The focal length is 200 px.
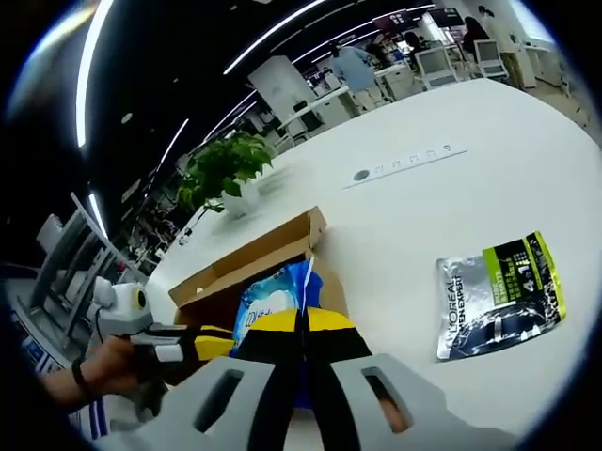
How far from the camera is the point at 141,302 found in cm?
17.1

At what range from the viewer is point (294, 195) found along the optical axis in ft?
1.878

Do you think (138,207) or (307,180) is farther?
(138,207)

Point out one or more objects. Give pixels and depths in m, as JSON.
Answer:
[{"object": "box", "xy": [249, 249], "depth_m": 0.402}, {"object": "potted plant", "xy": [226, 169], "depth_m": 0.590}, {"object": "pack", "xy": [272, 292], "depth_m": 0.158}]

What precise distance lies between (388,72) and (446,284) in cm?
287.0

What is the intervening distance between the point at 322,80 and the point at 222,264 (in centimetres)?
535.0

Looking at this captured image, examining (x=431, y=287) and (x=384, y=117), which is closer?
(x=431, y=287)

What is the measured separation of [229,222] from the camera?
2.530 feet

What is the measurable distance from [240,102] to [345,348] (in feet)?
20.012

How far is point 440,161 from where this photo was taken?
0.306 meters

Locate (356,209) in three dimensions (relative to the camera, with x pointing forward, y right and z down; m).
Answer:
(0.365, 0.102, -0.025)

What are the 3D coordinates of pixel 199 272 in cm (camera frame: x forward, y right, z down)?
(39.6, -23.0, 11.4)

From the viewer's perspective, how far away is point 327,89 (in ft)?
13.899

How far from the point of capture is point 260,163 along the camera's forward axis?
2.206 ft

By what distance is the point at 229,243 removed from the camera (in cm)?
61.3

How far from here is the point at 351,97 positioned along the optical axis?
2.682 metres

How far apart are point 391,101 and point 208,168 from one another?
270.5cm

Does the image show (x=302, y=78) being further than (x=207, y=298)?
Yes
